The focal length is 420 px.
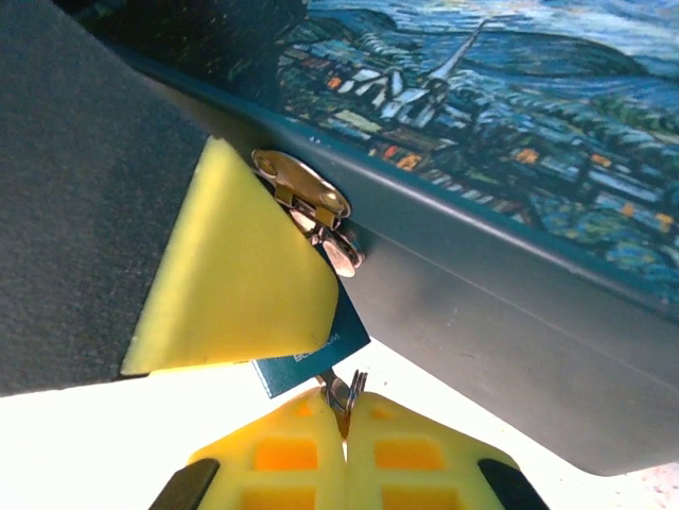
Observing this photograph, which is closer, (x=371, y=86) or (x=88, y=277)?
(x=88, y=277)

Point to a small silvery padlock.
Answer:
(342, 254)

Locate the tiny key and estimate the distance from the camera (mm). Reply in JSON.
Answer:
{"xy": [342, 392], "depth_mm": 88}

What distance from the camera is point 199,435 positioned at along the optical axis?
192 millimetres

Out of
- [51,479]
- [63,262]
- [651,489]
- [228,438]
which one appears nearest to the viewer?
[63,262]

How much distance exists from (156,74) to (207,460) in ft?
0.253

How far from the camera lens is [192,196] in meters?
0.055

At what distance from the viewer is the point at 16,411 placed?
22.5 cm

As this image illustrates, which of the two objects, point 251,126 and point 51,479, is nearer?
point 251,126

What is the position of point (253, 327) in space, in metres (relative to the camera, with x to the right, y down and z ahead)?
(-0.014, 0.011, 0.067)

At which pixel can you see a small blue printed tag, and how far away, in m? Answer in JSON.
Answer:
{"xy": [313, 356], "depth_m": 0.089}

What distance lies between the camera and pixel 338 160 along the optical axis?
0.071 m

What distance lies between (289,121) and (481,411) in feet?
0.444

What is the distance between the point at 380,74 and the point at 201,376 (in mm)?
168

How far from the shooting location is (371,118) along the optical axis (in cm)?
7.4

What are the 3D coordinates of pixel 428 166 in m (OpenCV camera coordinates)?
(0.014, -0.015, 0.067)

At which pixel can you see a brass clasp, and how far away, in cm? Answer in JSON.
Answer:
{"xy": [302, 193], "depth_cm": 8.3}

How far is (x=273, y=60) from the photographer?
0.085 meters

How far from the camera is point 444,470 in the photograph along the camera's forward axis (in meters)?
0.061

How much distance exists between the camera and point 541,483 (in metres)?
0.150

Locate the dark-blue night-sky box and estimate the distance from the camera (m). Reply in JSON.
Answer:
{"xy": [499, 213], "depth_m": 0.061}
